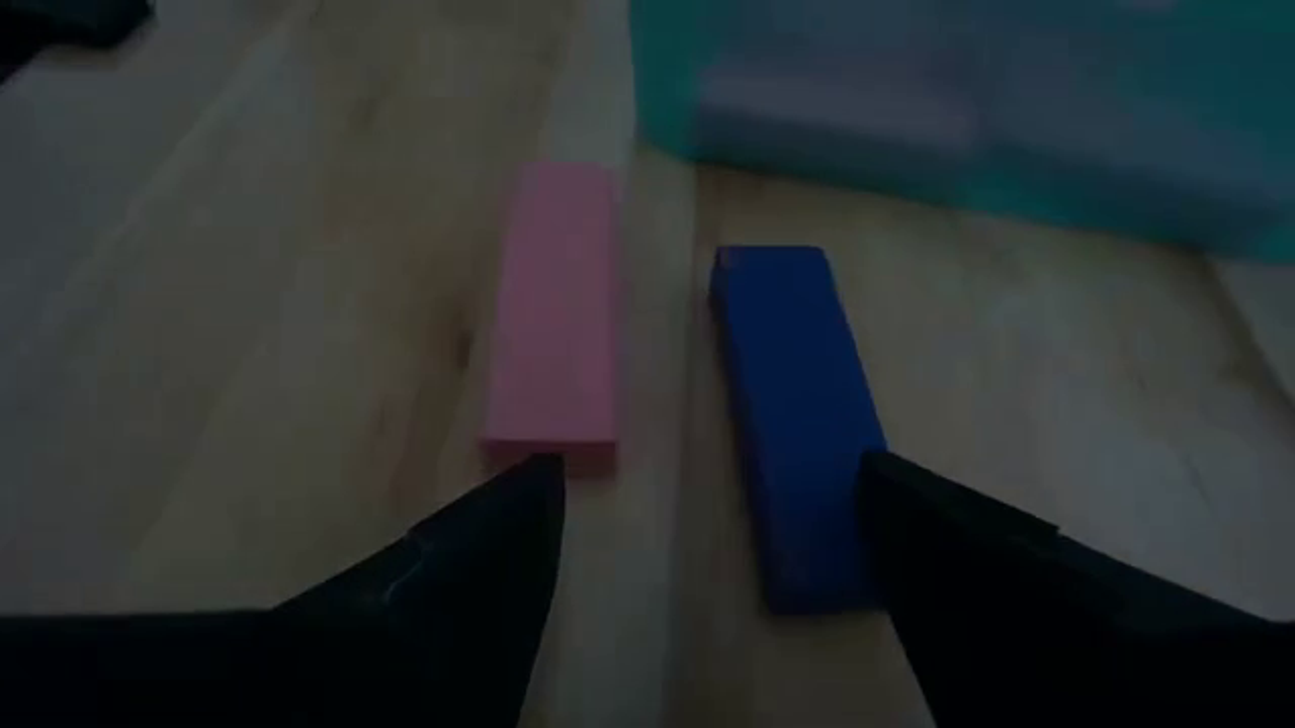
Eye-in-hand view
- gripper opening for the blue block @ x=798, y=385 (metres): 0.026
